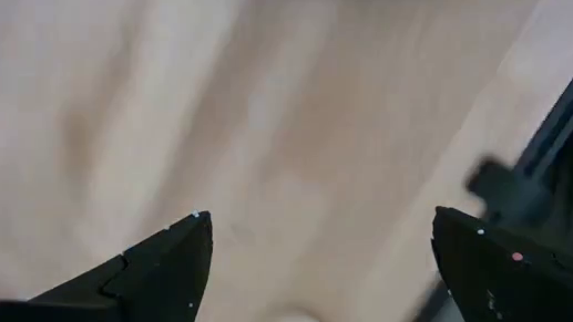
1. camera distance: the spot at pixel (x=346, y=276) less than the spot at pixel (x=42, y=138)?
No
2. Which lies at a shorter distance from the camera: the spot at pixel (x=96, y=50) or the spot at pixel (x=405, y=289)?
spot at pixel (x=96, y=50)
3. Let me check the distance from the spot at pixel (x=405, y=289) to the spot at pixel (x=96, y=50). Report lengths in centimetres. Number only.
23.2
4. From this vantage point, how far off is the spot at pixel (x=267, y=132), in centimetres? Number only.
20.1
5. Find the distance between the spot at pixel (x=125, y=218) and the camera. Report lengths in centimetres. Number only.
20.9
